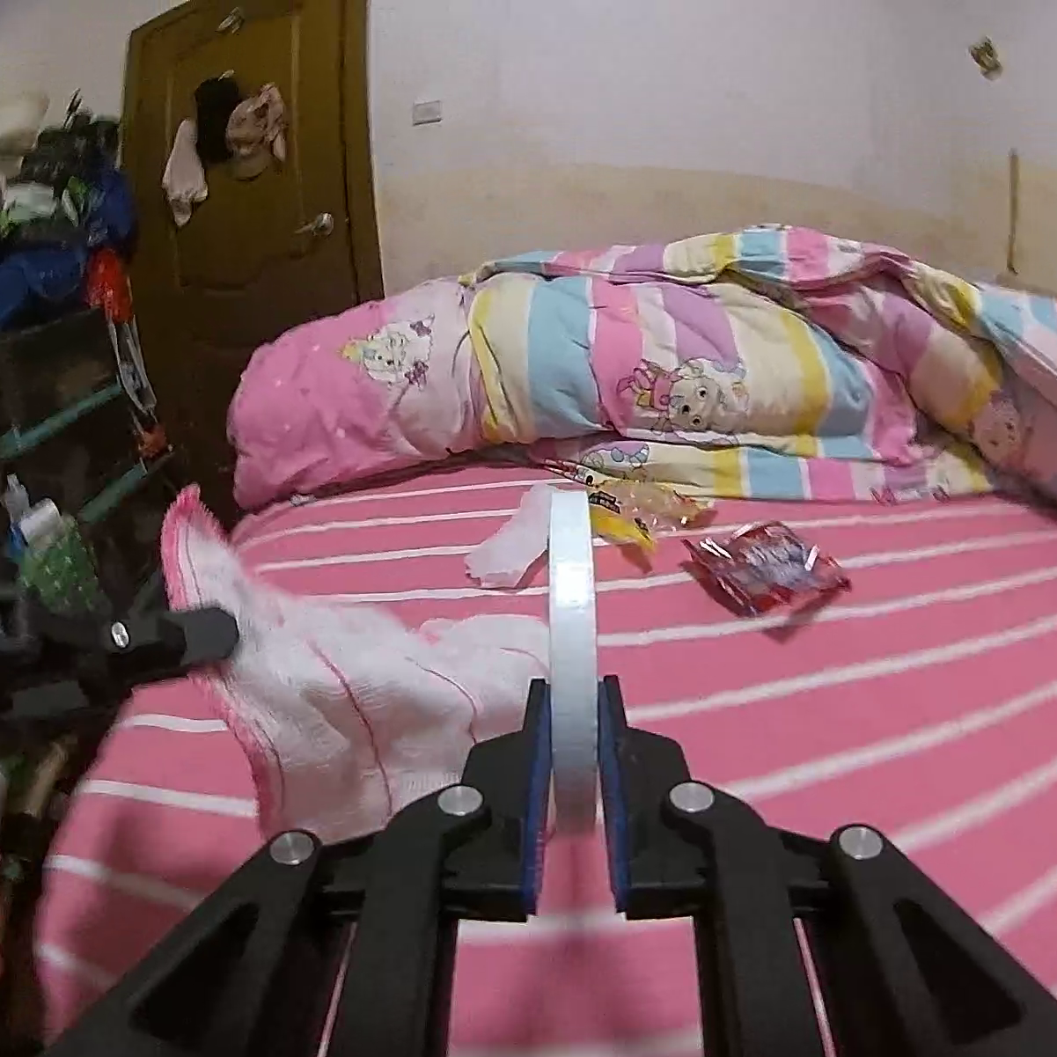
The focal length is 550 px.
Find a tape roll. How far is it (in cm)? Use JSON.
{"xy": [568, 768], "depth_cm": 11.1}
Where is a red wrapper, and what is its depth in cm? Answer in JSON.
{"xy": [763, 566], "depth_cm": 41.1}
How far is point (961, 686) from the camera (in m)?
0.302
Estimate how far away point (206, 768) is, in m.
0.267
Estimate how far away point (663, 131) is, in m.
1.260
